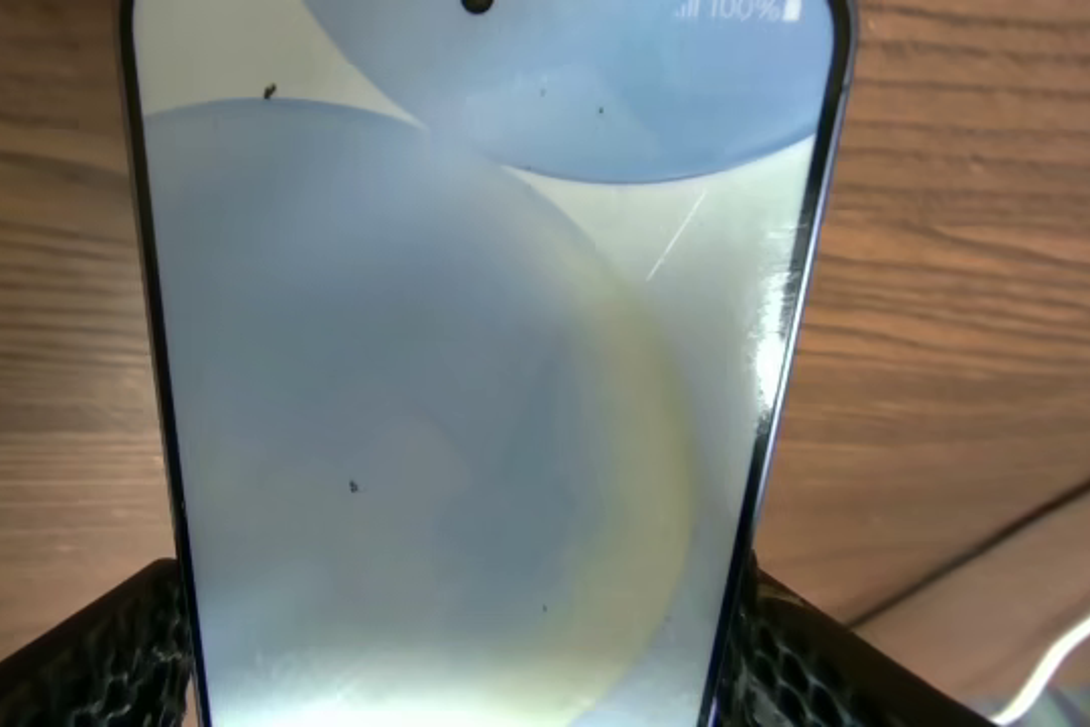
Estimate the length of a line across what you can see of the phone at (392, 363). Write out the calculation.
Physical size ≈ 7.5 cm
Edge pixels: (156, 363), (788, 363)
Apparent size = 788 − 156 = 632 px
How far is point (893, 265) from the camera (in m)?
0.181
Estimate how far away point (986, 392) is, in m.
0.234
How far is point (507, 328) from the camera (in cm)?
7.4
